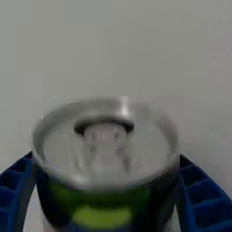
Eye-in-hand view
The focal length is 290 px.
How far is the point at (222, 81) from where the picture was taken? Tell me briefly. Looks like 16.5 centimetres.
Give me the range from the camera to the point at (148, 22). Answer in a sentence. The point at (148, 22) sits about 16.9 centimetres away.
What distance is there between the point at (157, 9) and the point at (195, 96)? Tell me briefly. Close to 5.7 centimetres.
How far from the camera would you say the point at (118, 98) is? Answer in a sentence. It's 20.9 centimetres away.
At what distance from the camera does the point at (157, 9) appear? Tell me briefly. Somewhere near 16.3 centimetres.
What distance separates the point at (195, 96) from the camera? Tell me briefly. 17.8 centimetres.
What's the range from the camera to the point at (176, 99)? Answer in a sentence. The camera is 18.5 centimetres from the point at (176, 99).
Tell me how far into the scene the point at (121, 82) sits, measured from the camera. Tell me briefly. Estimated at 20.1 centimetres.
